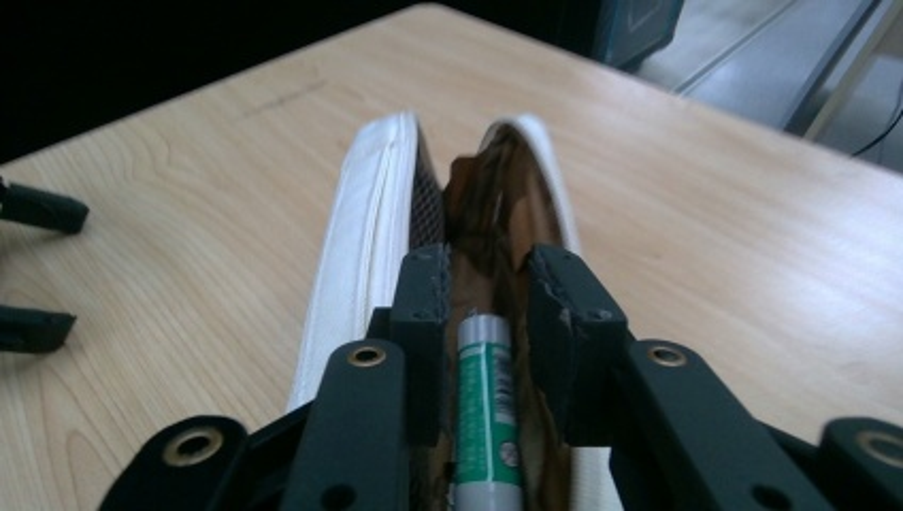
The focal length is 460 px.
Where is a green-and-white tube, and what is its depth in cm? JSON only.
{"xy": [486, 409], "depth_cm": 18.0}
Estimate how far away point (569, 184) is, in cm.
32.4
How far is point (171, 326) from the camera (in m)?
0.251
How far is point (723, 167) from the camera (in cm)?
33.3
